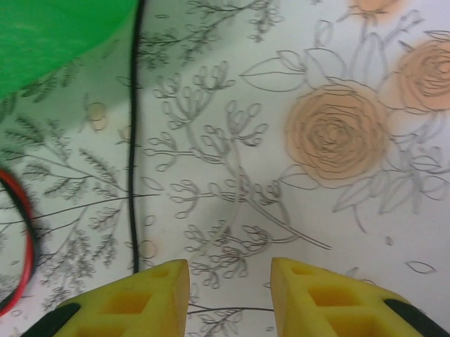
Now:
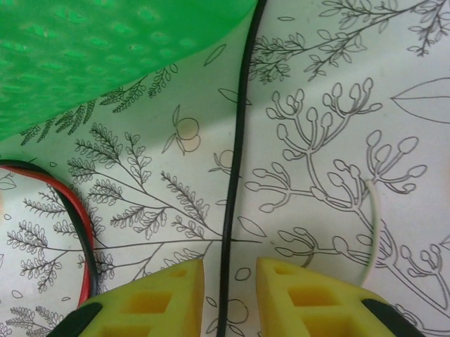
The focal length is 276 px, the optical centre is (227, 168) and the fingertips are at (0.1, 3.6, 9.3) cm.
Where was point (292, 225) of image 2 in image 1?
[180, 178]
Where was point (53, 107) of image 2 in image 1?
out of view
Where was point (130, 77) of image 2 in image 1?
[38, 72]
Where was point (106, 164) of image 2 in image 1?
[34, 147]
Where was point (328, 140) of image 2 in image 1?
[200, 111]
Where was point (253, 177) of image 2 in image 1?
[149, 145]
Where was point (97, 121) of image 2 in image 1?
[21, 111]
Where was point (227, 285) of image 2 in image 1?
[136, 231]
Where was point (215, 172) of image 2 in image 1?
[121, 144]
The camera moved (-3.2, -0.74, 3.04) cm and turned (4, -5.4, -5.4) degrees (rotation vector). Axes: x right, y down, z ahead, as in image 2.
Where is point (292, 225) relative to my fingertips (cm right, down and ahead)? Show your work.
Match in image 1: (180, 178)
Lens distortion: small
With the camera's turn undone = (180, 178) rotated by (-4, 5.4, 5.4) degrees = (205, 194)
Parallax in x = 205 - 292 = -87 px
Pixels from centre = 205 - 227 = -22 px
Depth = (focal length * move right - pixels from centre * move ahead) / parallax = (276 * (-3.2) - (-22) * 3.04) / (-87) = (-883.2 - (-66.88)) / (-87) = -816.32 / (-87) = 9.4 cm
Right of the camera = (x - centre x) * depth / focal length = (292 - 227) * 9.4 / 276 = 2.2 cm
Down from the camera = (y - centre y) * depth / focal length = (225 - 168) * 9.4 / 276 = 1.9 cm
From the fingertips = (right, down, depth) - fingertips = (2.2, 1.9, 9.4) - (0.1, 3.6, 9.3) = (2.1, -1.7, 0.1) cm
Between the fingers? maybe
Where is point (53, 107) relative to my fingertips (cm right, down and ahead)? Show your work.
Match in image 1: out of view, so can't triangulate
Depth by eye: about 10.8 cm
Right of the camera = (x - centre x) * depth / focal length = (53 - 227) * 10.8 / 276 = -6.8 cm
Down from the camera = (y - centre y) * depth / focal length = (107 - 168) * 10.8 / 276 = -2.4 cm
From the fingertips = (right, down, depth) - fingertips = (-6.8, -2.4, 10.8) - (0.1, 3.6, 9.3) = (-6.9, -6.0, 1.5) cm
Between the fingers? no
